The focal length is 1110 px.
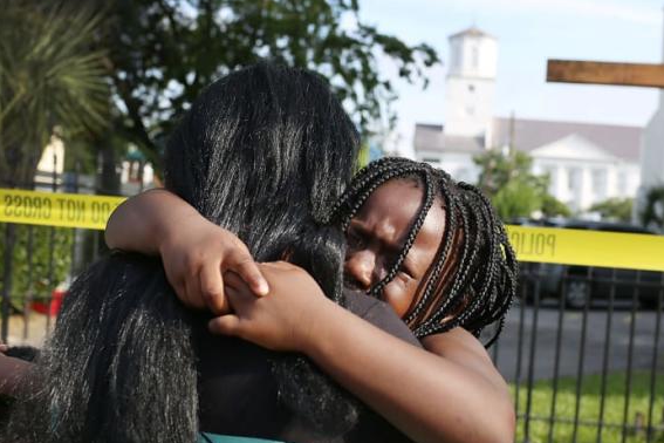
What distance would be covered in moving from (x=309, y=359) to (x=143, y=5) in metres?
14.7

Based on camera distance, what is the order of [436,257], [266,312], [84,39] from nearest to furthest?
1. [266,312]
2. [436,257]
3. [84,39]

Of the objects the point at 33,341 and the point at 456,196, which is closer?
the point at 456,196

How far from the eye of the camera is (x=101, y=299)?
131 cm

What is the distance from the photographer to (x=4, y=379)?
5.35ft

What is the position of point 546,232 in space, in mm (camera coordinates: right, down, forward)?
(1045, 54, 5381)

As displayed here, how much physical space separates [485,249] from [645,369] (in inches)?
449

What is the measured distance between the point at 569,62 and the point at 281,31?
715cm

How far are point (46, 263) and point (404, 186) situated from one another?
10.8 m

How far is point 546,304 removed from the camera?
21.2 metres

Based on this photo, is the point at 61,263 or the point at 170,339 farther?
the point at 61,263

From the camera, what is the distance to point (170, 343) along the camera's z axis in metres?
1.23

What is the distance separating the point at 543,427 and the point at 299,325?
23.8 feet

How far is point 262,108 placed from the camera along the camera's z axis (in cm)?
134

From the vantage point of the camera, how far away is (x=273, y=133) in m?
1.32

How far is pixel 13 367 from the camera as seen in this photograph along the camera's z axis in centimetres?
163

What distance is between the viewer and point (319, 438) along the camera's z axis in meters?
1.23

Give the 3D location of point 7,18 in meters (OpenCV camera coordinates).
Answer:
(-2.64, -1.65, 9.08)

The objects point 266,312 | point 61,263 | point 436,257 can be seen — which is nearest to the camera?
point 266,312

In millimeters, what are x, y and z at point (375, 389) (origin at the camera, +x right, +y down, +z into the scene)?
(47, 183, 1204)

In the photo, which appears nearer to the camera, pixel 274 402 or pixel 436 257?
pixel 274 402

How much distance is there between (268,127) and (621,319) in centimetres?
1923

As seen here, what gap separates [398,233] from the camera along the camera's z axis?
1.49m
